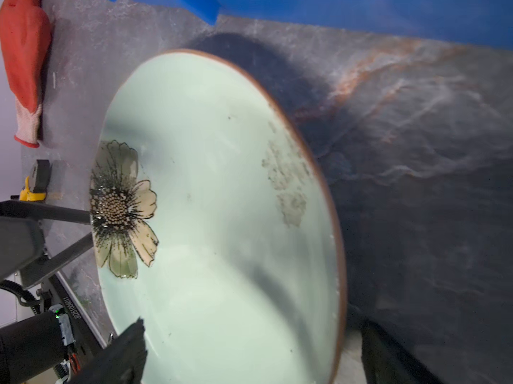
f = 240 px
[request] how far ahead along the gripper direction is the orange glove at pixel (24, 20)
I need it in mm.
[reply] 274 mm
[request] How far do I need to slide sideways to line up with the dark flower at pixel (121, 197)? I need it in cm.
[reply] Left by 9.8 cm
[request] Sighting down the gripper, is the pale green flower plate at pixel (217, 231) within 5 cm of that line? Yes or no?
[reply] Yes
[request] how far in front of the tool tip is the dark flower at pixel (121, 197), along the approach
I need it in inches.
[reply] 4.1 in
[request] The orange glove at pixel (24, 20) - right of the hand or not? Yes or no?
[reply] No
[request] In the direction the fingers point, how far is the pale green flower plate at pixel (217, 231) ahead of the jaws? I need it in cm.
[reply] 4.8 cm
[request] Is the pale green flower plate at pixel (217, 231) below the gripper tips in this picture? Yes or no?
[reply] No
